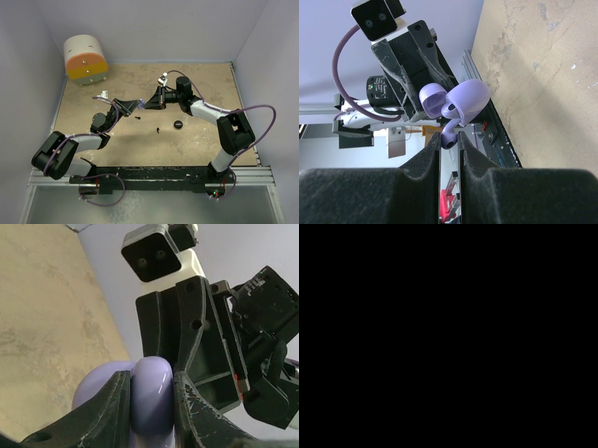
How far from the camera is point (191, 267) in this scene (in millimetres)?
258

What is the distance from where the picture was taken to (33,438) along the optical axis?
7.5 cm

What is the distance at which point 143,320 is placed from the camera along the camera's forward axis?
0.793 feet

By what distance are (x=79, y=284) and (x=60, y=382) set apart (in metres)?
0.304

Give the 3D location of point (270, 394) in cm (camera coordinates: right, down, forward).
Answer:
(12.3, 6.0, 30.7)

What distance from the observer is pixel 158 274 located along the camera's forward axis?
0.266 m

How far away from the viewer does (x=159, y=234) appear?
0.240 m

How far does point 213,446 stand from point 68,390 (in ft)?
1.468

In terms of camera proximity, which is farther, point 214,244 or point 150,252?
point 214,244

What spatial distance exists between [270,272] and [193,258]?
8.7cm

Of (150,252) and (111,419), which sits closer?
(111,419)

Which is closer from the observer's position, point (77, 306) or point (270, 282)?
point (270, 282)

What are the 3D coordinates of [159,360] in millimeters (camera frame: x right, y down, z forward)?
(5, 12, 149)

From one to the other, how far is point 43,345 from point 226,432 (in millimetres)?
442

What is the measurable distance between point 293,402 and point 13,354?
0.345 m

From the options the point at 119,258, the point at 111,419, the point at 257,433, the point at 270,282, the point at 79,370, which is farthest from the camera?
the point at 119,258

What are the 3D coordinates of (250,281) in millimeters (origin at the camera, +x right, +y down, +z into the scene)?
(102, -55, 303)

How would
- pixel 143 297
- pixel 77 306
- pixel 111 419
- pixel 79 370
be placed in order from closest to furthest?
1. pixel 111 419
2. pixel 143 297
3. pixel 79 370
4. pixel 77 306

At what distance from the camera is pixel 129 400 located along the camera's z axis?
5.16 inches

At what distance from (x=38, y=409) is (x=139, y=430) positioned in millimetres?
309

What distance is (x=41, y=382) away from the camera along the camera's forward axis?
17.16 inches

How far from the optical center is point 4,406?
35.8 cm

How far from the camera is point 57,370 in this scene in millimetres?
484
